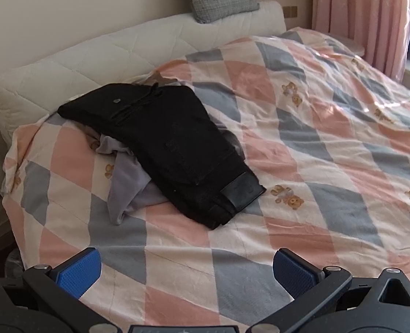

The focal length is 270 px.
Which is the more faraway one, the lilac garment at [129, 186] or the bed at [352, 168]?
the bed
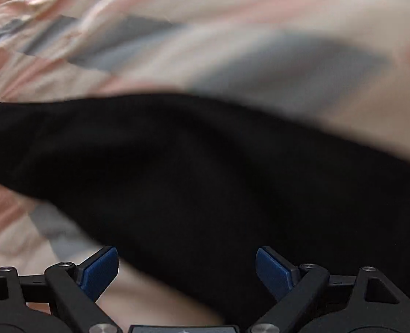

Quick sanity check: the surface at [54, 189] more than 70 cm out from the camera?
no
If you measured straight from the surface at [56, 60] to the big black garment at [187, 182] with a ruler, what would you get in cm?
around 38.3 cm
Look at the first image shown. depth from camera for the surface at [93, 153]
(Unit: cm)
around 57.8 cm
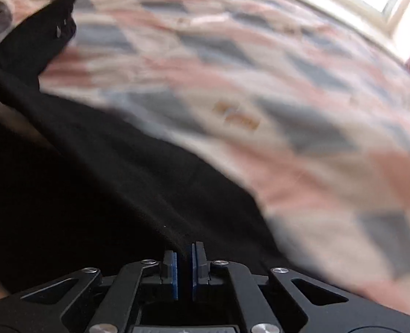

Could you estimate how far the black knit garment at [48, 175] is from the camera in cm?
around 28.9 cm
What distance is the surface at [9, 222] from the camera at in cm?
around 24.6 cm
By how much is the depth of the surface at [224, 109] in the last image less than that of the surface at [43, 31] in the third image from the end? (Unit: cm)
39.0 cm
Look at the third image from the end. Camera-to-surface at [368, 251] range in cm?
around 45.1 cm
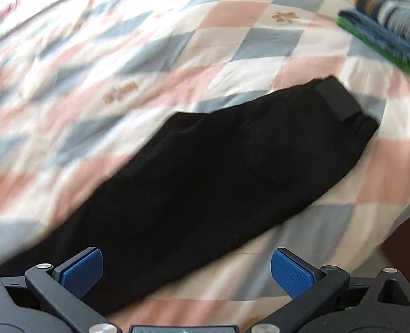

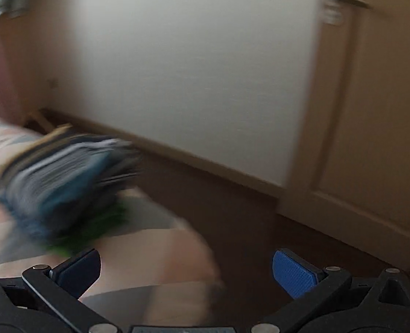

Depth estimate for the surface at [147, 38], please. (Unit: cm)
around 128.4 cm
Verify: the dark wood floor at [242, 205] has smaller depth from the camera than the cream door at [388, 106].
no
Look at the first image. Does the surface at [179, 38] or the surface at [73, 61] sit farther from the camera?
the surface at [179, 38]
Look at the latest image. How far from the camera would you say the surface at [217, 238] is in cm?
around 120.0 cm
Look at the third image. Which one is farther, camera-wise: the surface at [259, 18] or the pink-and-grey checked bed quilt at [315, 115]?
the surface at [259, 18]
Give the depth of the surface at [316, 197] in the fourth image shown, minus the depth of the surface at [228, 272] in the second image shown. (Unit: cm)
17.1 cm
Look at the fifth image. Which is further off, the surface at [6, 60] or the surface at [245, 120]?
the surface at [6, 60]
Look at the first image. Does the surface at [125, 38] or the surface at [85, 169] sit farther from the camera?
the surface at [125, 38]
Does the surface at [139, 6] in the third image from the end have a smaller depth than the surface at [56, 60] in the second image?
no
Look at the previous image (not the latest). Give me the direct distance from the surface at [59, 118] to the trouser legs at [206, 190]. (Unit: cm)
around 43.1 cm
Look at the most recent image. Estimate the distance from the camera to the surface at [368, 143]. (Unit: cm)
around 93.0 cm
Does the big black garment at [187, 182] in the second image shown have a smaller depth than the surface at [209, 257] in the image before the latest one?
yes
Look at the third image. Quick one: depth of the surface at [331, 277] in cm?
around 30.7 cm
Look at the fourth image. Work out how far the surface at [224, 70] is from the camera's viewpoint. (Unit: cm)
around 57.5 cm
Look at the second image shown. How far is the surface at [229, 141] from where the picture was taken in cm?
around 25.1 cm
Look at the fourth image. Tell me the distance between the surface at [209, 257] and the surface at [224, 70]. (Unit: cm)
around 40.4 cm
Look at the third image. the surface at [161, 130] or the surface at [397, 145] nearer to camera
the surface at [161, 130]
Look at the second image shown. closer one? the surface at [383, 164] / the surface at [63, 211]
the surface at [383, 164]
